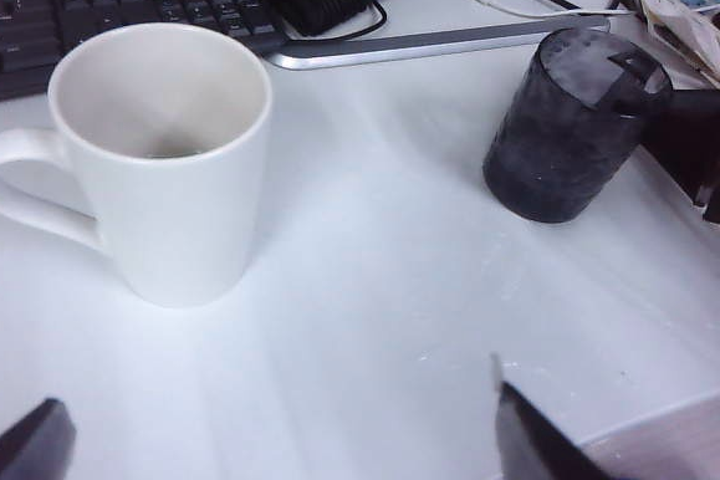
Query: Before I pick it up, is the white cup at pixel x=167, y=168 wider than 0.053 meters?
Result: Yes.
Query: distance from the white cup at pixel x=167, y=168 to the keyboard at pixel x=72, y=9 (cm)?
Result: ~25.8 centimeters
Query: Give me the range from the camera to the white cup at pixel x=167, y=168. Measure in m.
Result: About 0.201 meters.
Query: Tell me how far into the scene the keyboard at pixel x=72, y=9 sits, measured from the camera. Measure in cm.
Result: The keyboard at pixel x=72, y=9 sits about 39.7 centimeters away.
